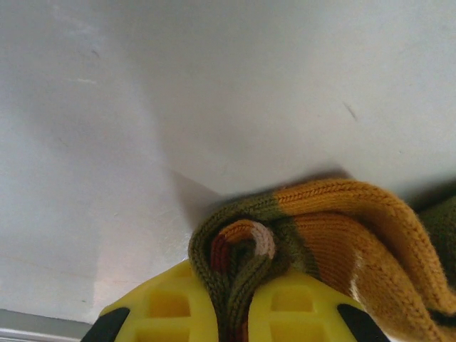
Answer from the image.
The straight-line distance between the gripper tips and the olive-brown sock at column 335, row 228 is 4 centimeters.
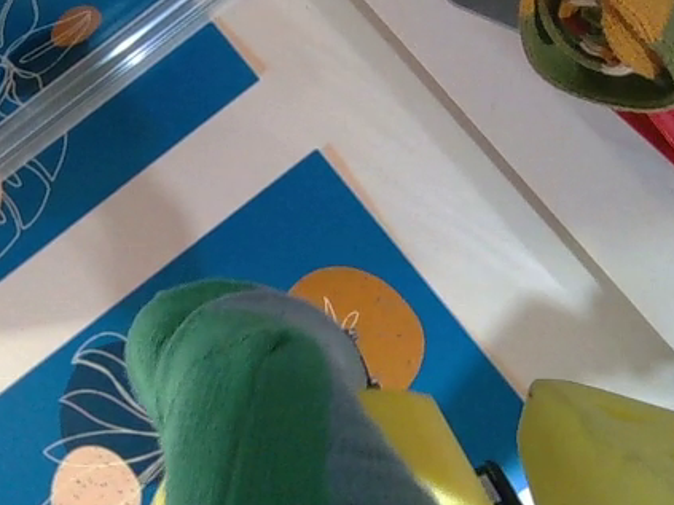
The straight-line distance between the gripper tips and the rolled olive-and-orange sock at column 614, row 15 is 18 centimeters.
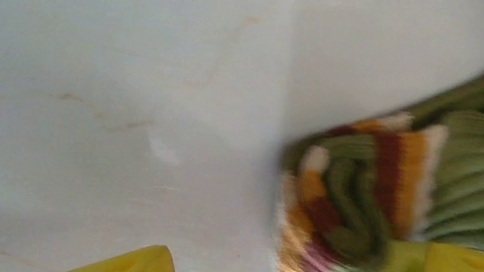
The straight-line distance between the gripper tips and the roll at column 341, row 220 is 2 centimeters.
